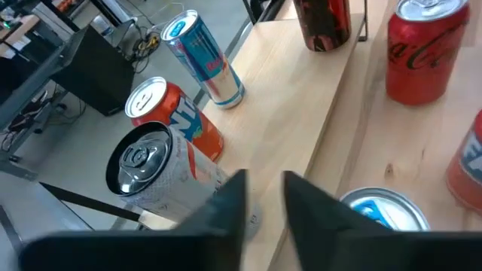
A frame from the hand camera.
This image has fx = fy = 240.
Give me the width of the tall blue can @ (186,36), please. Report lengths in cm. Answer in a sentence. Answer: It's about 4.8 cm across.
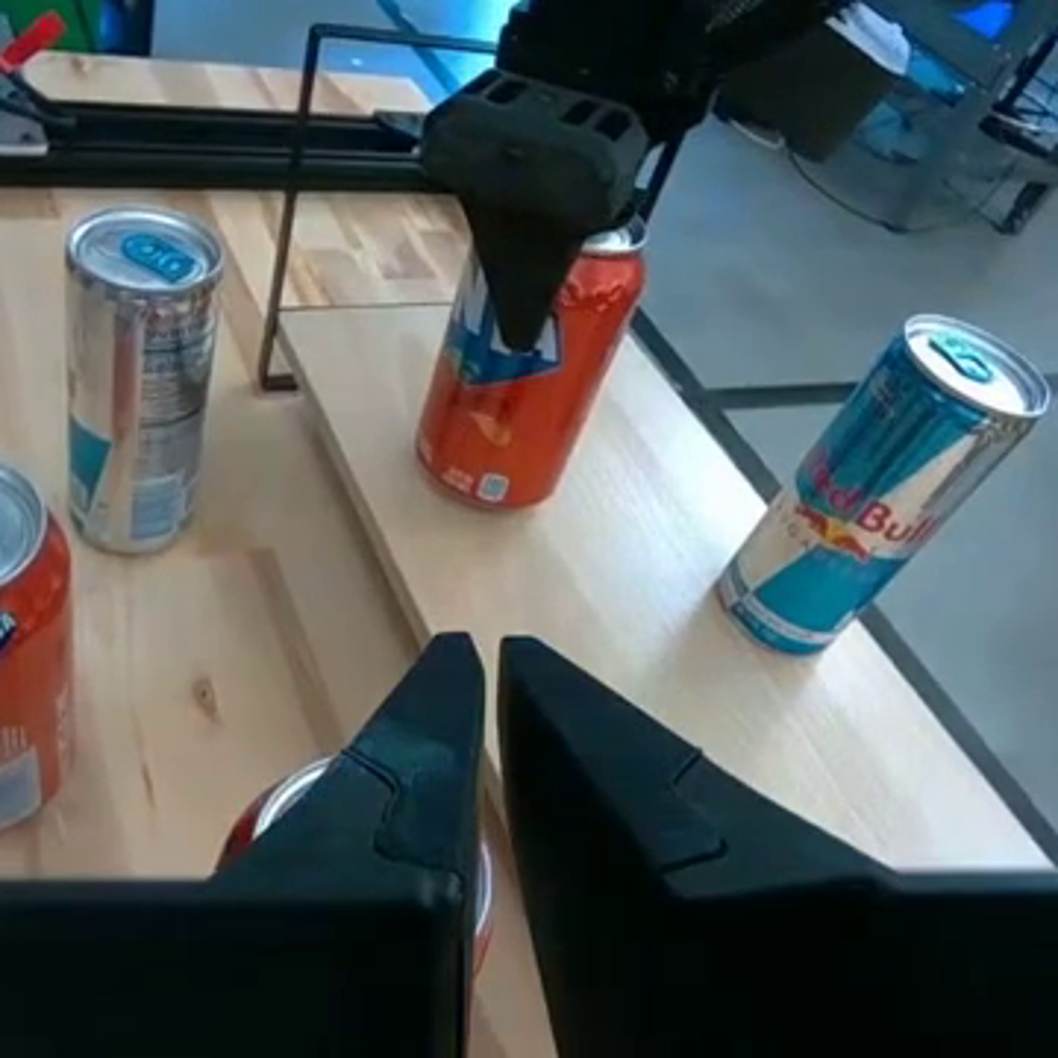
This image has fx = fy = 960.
Give me the width of the silver can @ (145,254), please. Report lengths in cm. Answer in a sentence. Answer: It's about 4.9 cm across.
